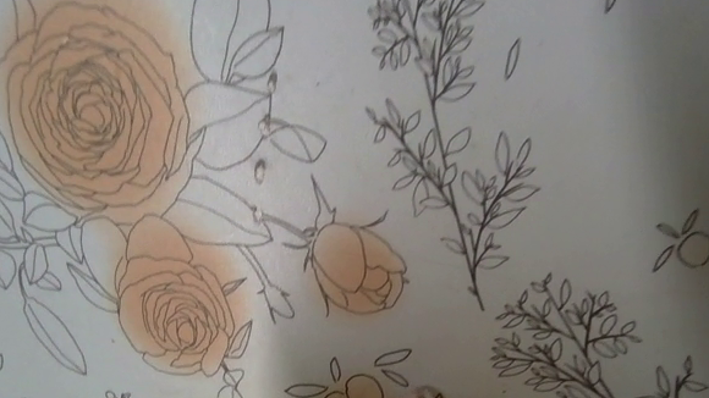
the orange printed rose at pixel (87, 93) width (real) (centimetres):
4.0
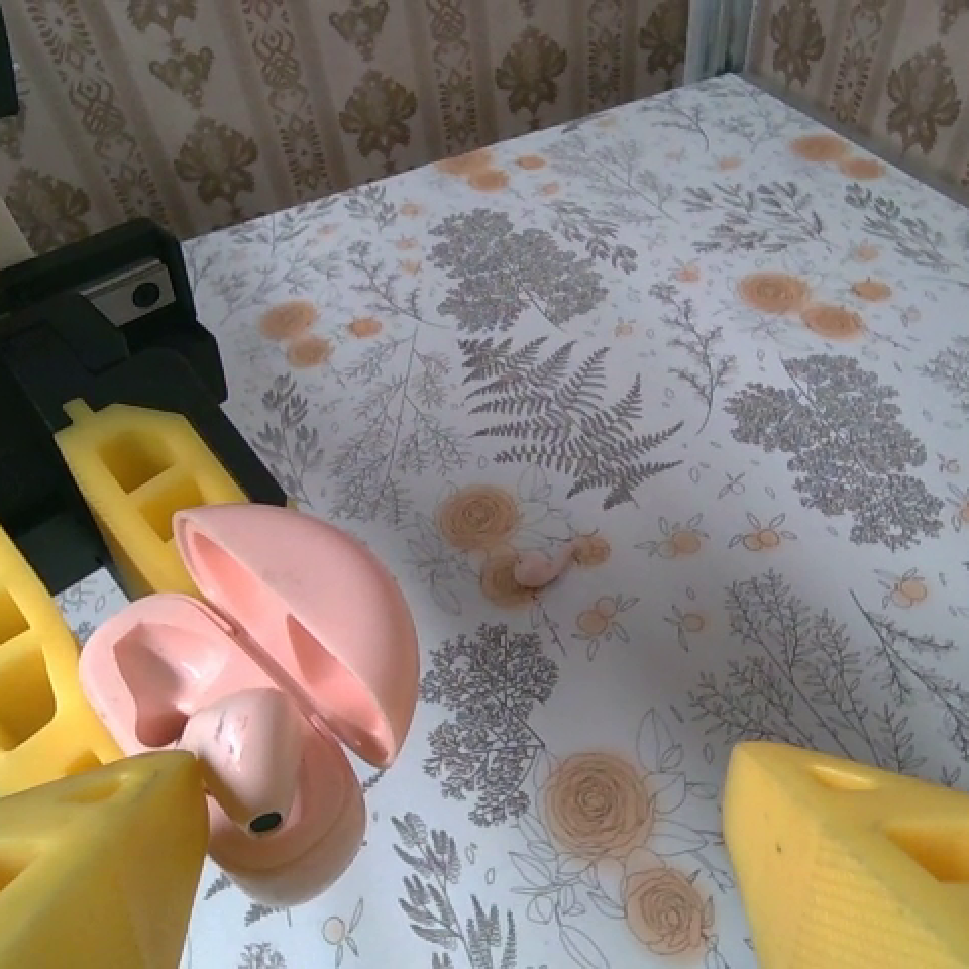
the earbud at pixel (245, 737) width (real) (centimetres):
1.3
